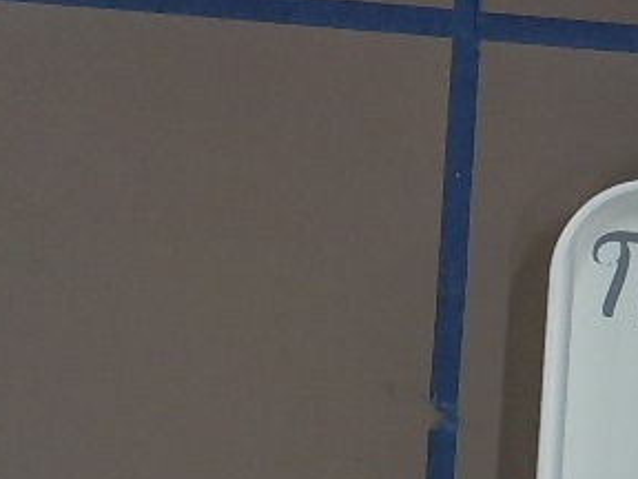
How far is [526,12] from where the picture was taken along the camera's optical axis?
1.175 feet

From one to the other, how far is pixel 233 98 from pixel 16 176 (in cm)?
7.6

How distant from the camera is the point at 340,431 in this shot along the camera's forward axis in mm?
353

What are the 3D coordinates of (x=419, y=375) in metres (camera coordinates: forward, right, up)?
(0.354, 0.035, -0.047)

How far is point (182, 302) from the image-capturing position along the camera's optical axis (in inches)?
13.90

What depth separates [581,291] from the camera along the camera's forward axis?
35.4 centimetres

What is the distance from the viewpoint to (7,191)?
35.3 cm

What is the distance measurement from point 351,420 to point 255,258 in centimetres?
6.5

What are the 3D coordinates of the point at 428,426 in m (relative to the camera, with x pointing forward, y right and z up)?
(0.354, 0.038, -0.065)

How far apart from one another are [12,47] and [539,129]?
0.590 ft

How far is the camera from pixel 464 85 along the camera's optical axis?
0.357 metres

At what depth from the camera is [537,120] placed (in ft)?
1.172

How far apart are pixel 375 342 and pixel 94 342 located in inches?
3.73

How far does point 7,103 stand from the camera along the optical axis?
0.353 metres

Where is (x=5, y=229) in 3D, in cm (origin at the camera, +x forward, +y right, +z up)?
(35.2, -10.4, 0.3)

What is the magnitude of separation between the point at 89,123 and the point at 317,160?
77 mm

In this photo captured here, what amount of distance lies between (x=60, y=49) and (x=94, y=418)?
123 mm

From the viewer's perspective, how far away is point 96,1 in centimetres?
35.5
